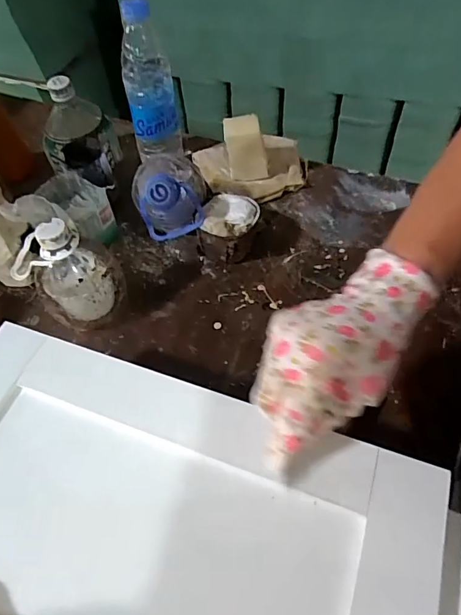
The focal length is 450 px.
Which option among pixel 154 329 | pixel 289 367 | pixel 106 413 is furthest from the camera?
pixel 154 329

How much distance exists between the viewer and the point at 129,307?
500 mm

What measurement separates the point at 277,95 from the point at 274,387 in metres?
0.975

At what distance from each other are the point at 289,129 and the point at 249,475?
3.397ft

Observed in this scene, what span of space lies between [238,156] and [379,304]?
35.7 cm

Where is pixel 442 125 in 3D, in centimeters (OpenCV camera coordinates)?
(48.0, -41.3, 100.6)

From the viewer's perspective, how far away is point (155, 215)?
0.503 metres

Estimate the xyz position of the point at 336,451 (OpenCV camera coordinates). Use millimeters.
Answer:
(69, 94, 296)

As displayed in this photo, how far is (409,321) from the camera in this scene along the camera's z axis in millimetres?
286

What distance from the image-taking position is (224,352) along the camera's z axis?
1.522 feet

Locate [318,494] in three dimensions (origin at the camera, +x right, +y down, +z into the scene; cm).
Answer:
(5.6, 11.8, 28.6)

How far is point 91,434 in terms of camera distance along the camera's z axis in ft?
1.040

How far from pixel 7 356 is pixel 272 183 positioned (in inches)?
15.40

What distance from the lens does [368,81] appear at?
97.8 cm

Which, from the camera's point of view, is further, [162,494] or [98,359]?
[98,359]

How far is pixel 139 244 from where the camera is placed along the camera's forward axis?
0.552 metres

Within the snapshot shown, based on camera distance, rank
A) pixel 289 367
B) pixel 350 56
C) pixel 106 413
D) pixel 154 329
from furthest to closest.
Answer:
pixel 350 56 → pixel 154 329 → pixel 106 413 → pixel 289 367

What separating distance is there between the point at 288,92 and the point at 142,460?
99.1 cm

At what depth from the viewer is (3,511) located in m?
0.297

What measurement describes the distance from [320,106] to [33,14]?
76.1 cm

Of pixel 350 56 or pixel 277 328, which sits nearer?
pixel 277 328

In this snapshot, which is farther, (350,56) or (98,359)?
(350,56)

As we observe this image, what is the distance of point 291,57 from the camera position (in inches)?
38.41
